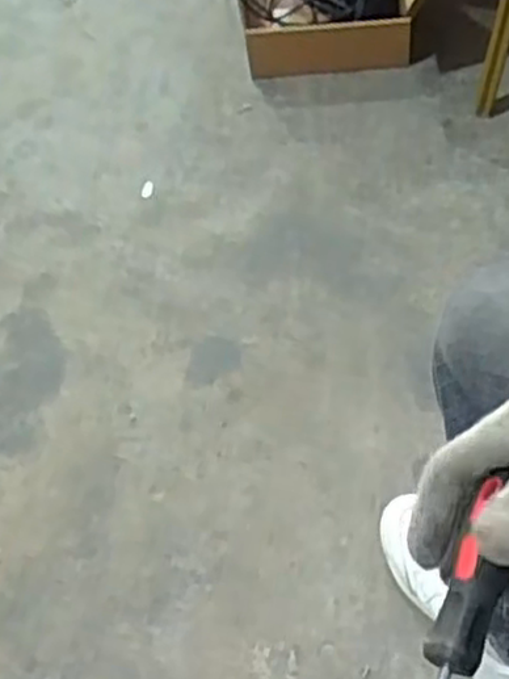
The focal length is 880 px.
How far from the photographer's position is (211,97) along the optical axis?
134.4 centimetres

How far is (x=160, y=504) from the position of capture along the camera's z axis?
101.2 centimetres

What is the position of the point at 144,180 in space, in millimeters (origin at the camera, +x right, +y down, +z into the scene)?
(-147, -217, 1267)

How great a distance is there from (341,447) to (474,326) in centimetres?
50.6

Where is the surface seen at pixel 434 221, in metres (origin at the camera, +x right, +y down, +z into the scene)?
(0.250, -0.161, 1.205)

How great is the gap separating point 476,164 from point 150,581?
721 mm

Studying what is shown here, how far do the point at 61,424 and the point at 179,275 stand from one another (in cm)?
25.0

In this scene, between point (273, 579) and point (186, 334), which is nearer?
point (273, 579)

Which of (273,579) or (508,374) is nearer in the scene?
(508,374)

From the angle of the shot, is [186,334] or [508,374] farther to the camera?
[186,334]

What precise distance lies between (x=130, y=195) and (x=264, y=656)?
26.14 inches

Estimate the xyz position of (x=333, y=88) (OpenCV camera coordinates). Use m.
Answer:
(0.120, -0.365, 1.313)

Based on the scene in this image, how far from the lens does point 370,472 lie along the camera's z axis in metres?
1.02

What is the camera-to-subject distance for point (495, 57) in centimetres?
124.2

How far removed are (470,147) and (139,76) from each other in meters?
0.50

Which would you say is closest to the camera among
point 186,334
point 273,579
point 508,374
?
point 508,374

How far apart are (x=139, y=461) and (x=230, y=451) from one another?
10.6cm

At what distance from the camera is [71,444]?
3.516ft

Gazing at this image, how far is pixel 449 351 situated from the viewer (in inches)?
22.76

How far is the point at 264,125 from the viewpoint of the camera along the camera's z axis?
1.28m

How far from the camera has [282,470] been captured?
3.367 ft

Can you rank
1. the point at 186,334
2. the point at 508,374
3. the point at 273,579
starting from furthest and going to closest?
1. the point at 186,334
2. the point at 273,579
3. the point at 508,374

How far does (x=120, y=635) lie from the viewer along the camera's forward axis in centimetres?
94.3
